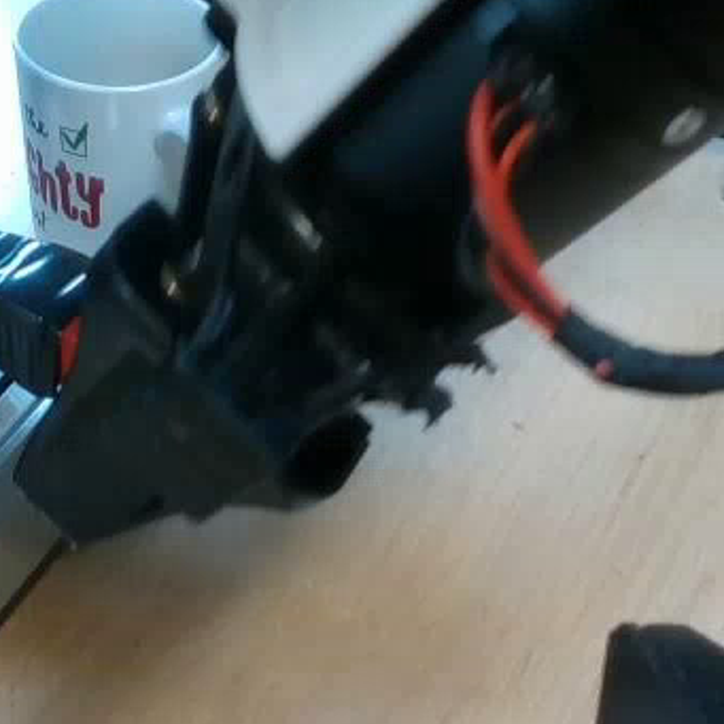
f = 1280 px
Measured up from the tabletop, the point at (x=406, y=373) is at 7.4 in.
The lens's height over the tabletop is 13.4 in.
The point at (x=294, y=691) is 0.0 in above the tabletop.
